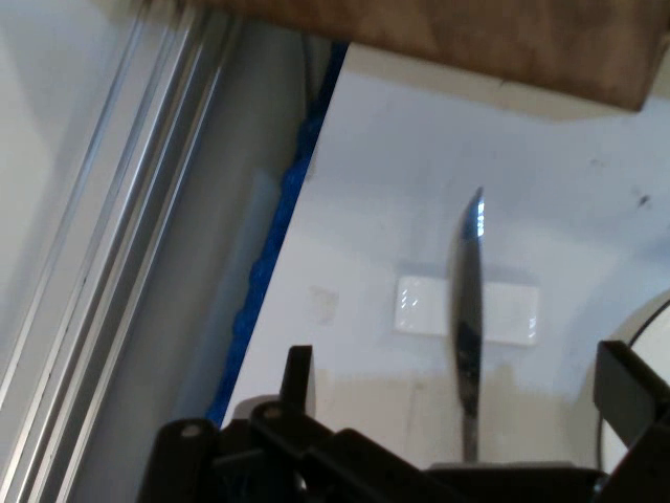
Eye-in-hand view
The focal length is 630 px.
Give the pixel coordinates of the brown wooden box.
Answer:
(501, 43)
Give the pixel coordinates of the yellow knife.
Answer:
not found
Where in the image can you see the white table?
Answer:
(419, 136)
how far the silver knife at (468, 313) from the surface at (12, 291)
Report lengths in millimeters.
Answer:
337
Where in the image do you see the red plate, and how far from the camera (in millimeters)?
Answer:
no red plate in this image
